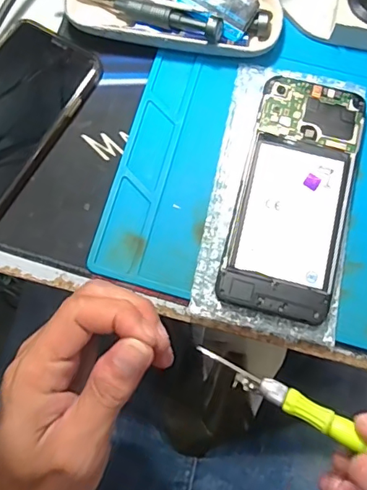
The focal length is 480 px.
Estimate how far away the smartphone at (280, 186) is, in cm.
32.7
